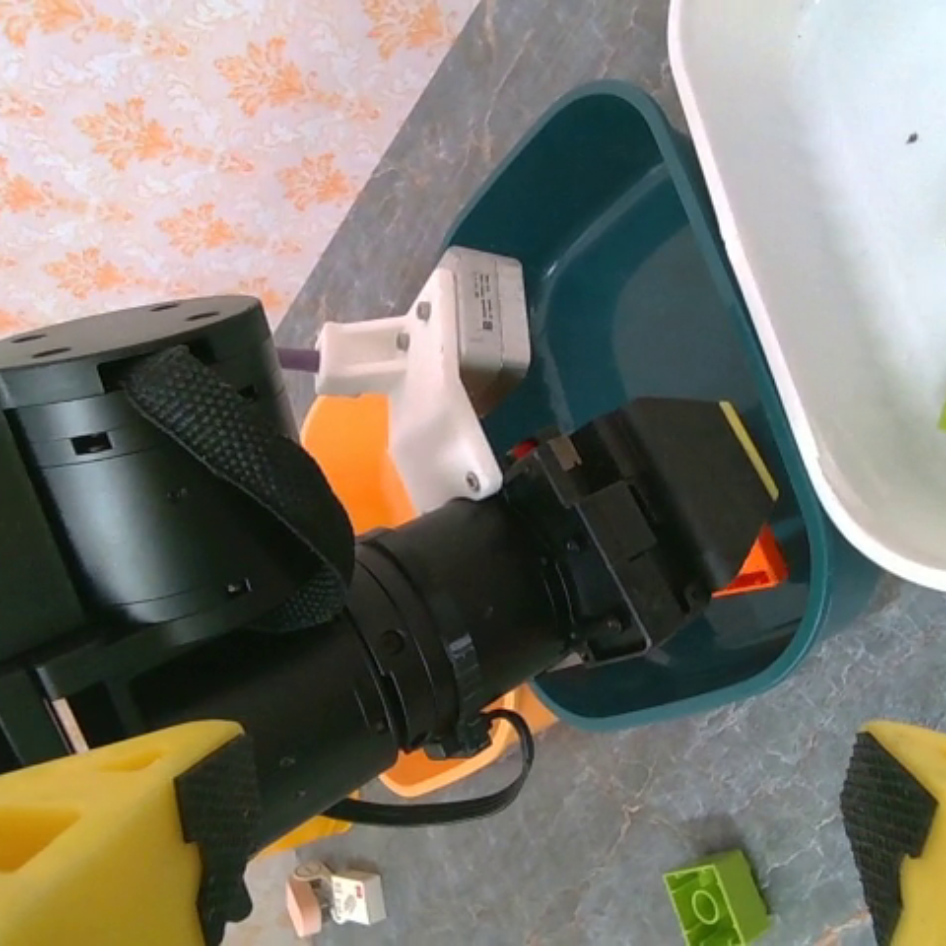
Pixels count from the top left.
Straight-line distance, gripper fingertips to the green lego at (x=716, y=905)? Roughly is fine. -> 27 cm
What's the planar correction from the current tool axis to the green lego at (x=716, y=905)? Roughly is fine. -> 7 cm to the right, 23 cm down
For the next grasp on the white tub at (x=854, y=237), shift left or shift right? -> right
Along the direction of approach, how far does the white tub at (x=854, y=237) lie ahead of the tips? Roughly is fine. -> 22 cm
